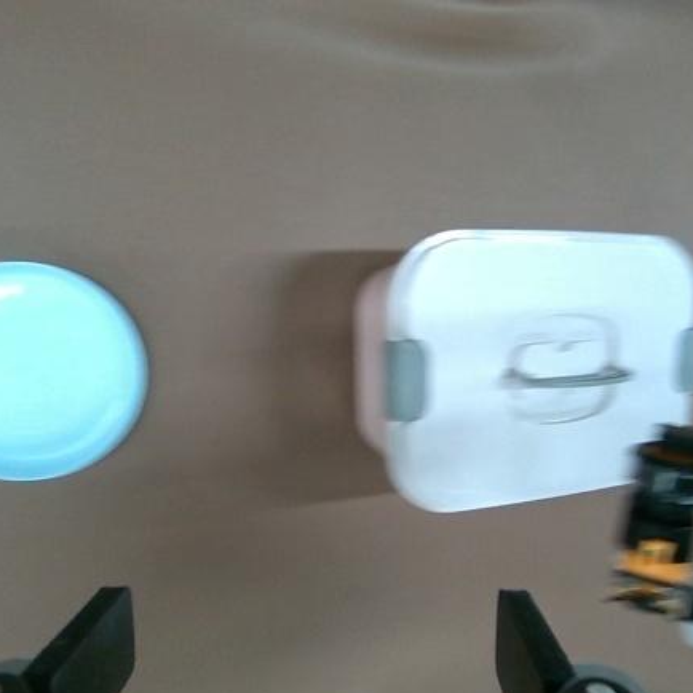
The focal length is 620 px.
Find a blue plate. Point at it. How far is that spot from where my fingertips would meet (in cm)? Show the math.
Where the fingertips would meet: at (314, 624), depth ~ 16.4 cm
Blue plate: at (16, 368), depth ~ 52.5 cm
Ahead = object depth - fingertip depth = 52.5 - 16.4 = 36.1 cm
Right of the fingertips ~ -27.7 cm
Down from the fingertips ~ -8.1 cm
Distance = sqrt(ahead**2 + right**2 + down**2) = sqrt(36.1**2 + (-27.7)**2 + (-8.1)**2) = 46.2 cm
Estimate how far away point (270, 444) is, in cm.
62.5
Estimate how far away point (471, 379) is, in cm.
51.9
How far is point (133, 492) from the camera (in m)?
0.582
